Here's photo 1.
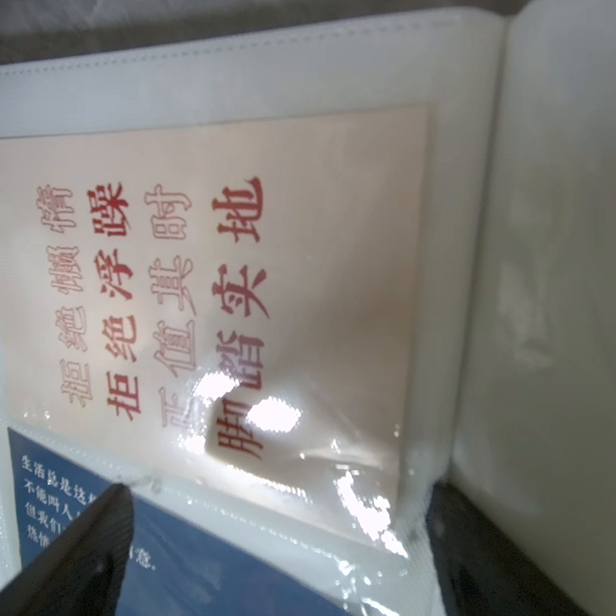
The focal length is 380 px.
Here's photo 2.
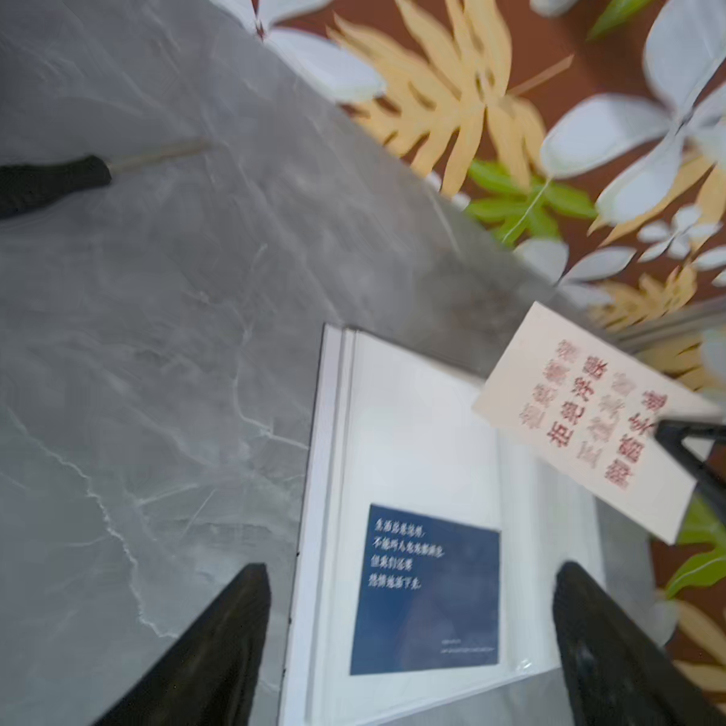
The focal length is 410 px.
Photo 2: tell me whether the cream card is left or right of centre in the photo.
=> right
